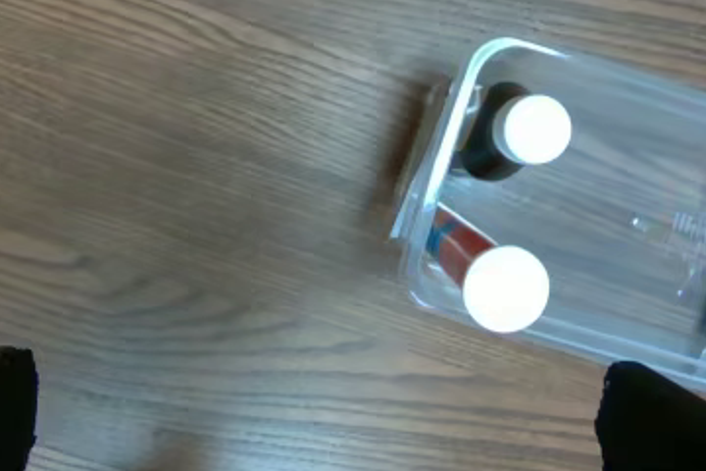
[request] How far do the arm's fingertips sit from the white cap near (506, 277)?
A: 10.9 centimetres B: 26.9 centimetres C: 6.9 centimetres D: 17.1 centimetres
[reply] D
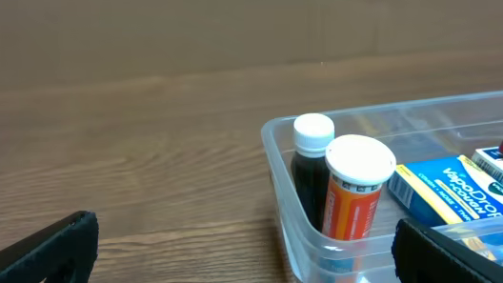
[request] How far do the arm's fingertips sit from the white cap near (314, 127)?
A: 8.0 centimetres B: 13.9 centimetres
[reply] B
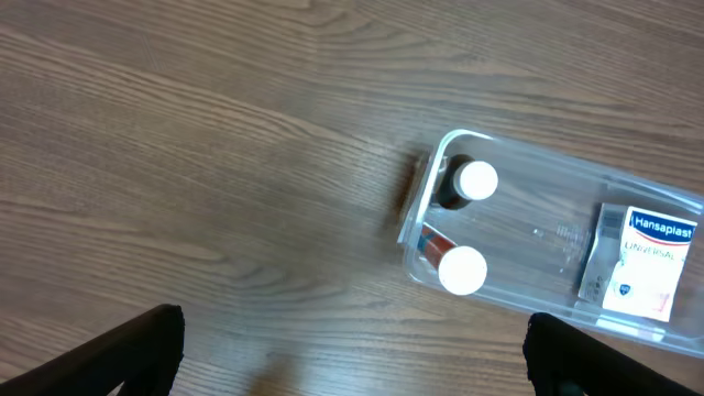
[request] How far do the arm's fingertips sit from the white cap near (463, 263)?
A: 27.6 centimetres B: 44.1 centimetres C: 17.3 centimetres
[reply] C
